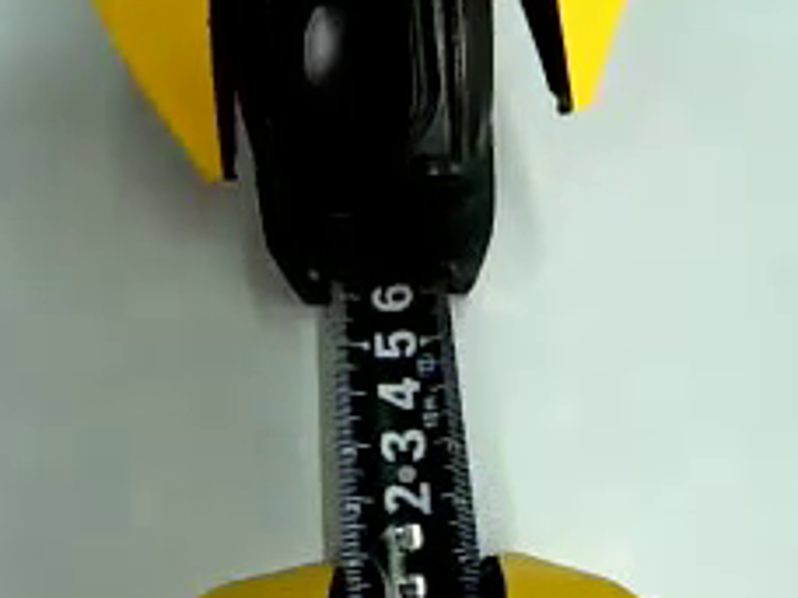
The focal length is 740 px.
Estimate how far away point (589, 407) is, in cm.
14.1
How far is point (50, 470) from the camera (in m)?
0.137
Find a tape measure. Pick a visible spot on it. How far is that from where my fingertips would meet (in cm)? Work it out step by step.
Where the fingertips would meet: at (442, 534), depth ≈ 12.5 cm
Tape measure: at (397, 407), depth ≈ 13.0 cm
Ahead = object depth - fingertip depth = 13.0 - 12.5 = 0.5 cm
Right of the fingertips ≈ -0.8 cm
Down from the fingertips ≈ -2.4 cm
Distance = √(ahead² + right² + down²) = √(0.5² + (-0.8)² + (-2.4)²) = 2.6 cm
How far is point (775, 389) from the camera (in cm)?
13.9
